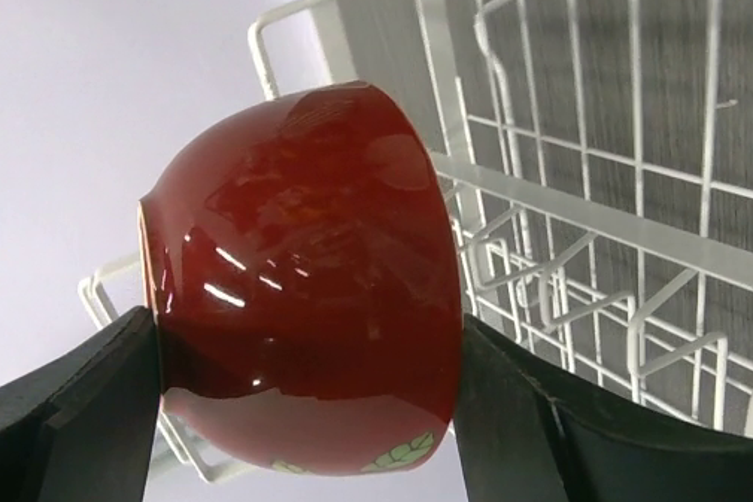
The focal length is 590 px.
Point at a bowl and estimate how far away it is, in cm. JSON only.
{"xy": [303, 264], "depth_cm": 12.6}
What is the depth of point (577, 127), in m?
0.291
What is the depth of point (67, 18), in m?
0.482
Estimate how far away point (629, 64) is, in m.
0.248
